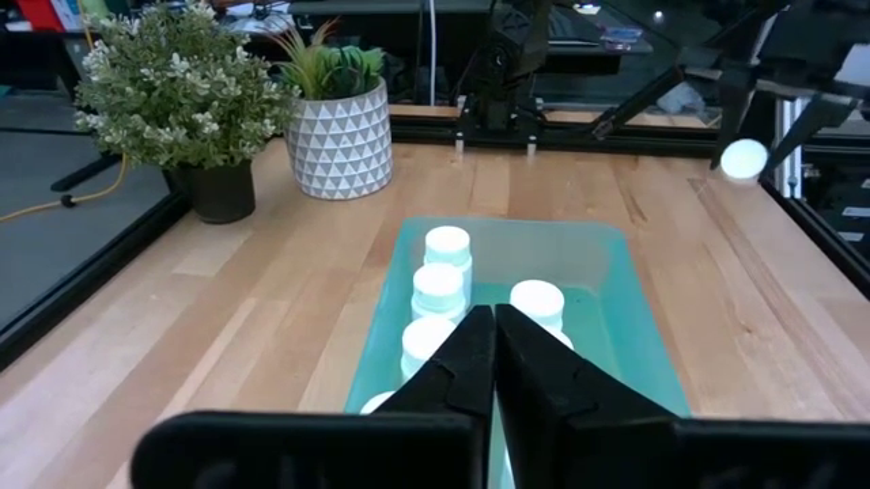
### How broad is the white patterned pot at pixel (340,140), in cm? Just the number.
12.4

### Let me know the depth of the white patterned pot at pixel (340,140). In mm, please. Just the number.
509

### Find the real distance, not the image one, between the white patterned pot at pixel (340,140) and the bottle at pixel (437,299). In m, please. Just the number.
0.278

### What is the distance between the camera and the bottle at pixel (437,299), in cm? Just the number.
31.2

